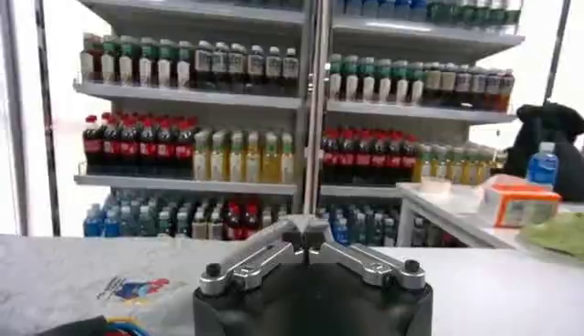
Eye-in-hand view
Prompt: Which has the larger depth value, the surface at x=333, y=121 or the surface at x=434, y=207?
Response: The surface at x=333, y=121 is more distant.

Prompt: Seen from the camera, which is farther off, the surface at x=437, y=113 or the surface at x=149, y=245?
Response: The surface at x=437, y=113 is further.

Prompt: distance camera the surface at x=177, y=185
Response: I'd estimate 121.9 cm.

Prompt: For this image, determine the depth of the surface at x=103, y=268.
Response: 41.9 cm from the camera.

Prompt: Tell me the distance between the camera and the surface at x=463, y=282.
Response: Its depth is about 45.1 cm.

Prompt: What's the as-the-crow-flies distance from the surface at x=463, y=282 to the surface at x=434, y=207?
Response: Looks like 47.5 cm.

